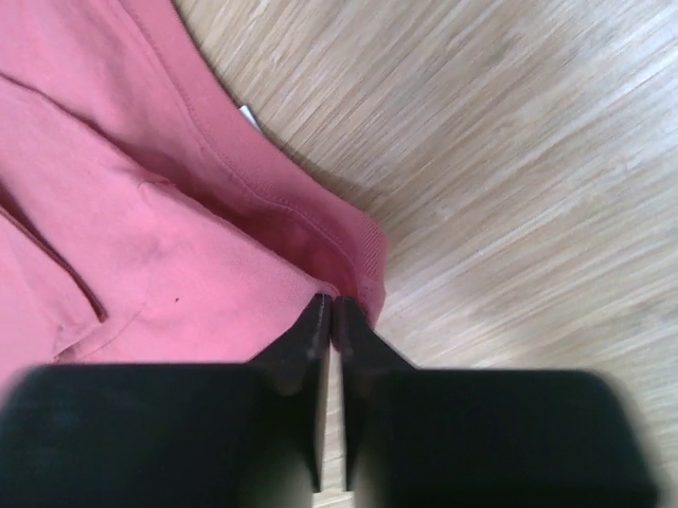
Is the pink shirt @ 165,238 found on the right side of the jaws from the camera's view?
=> No
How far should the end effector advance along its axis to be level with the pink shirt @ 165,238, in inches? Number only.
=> 2.4
